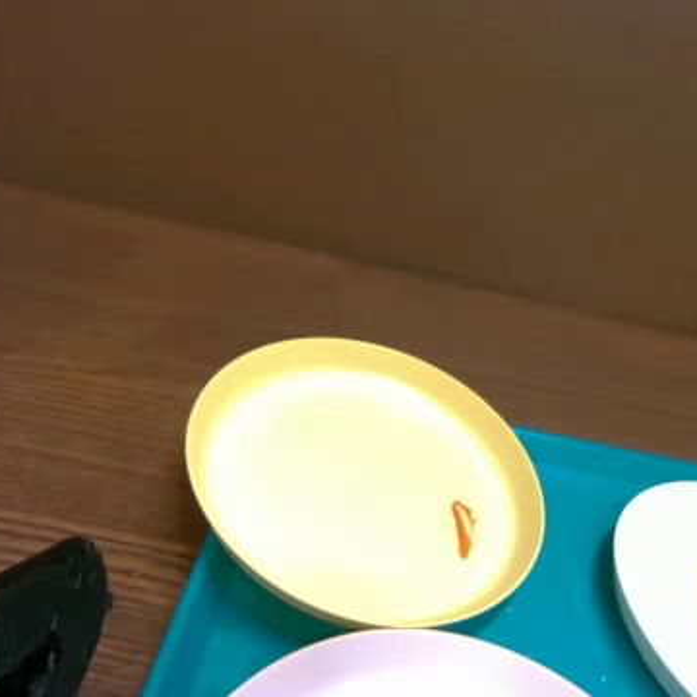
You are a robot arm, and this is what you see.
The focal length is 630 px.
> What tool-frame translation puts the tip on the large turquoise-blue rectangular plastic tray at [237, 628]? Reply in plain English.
Relative to the jaws and in their own frame, the large turquoise-blue rectangular plastic tray at [237, 628] is 7.1 centimeters to the left, 14.5 centimeters down and 11.0 centimeters forward.
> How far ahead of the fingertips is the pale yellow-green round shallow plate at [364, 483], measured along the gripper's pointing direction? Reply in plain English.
Along the tool axis, the pale yellow-green round shallow plate at [364, 483] sits beyond the tool tip by 19.8 centimeters.
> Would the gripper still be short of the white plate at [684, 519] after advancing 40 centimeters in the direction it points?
No.
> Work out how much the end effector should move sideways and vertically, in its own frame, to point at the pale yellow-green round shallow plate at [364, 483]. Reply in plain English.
The sideways and vertical offset from the gripper's axis to the pale yellow-green round shallow plate at [364, 483] is 2.3 centimeters to the left and 13.8 centimeters down.
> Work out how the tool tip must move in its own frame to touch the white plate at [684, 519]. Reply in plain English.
Using the gripper's own axes, the move from the fingertips to the white plate at [684, 519] is 15.9 centimeters to the right, 17.5 centimeters down and 21.1 centimeters forward.
